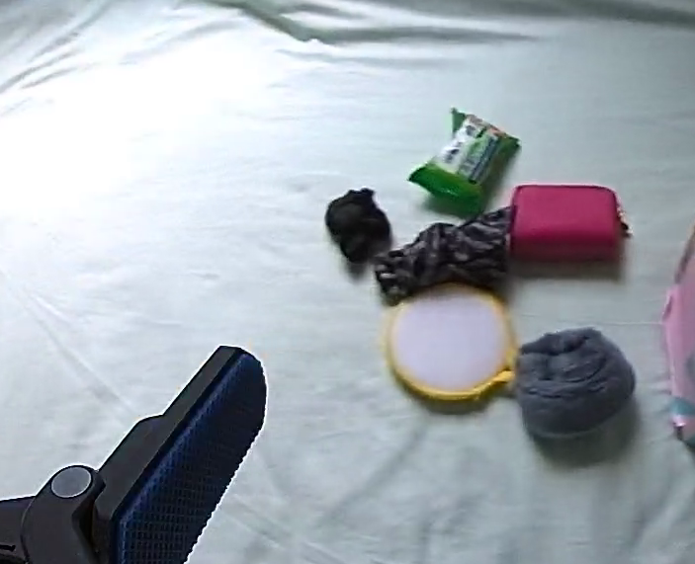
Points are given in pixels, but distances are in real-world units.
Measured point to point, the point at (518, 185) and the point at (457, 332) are 16.3 cm apart.
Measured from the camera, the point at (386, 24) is 68.9 cm away.
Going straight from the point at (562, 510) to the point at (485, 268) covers 20.7 cm.
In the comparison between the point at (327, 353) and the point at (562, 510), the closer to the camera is the point at (562, 510).
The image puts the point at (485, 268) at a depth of 49.3 cm.
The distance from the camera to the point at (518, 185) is 55.4 cm.
